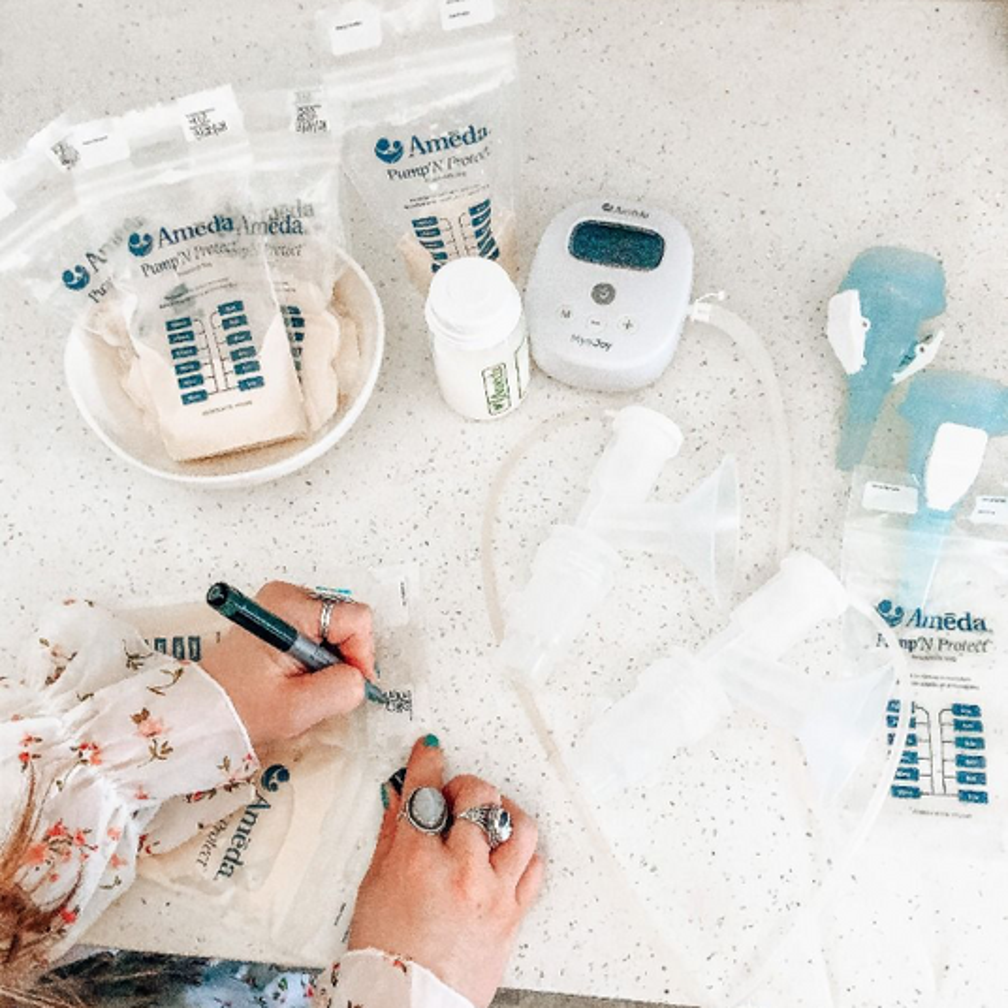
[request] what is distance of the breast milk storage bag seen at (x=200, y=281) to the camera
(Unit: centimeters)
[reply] Close to 87.7 centimeters.
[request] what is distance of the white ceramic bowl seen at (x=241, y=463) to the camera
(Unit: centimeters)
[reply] Close to 88.9 centimeters.
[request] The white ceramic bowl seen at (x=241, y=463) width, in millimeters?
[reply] roughly 148 millimeters
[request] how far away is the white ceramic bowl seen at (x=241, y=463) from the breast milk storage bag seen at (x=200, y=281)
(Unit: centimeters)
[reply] I'd say 9.4 centimeters.
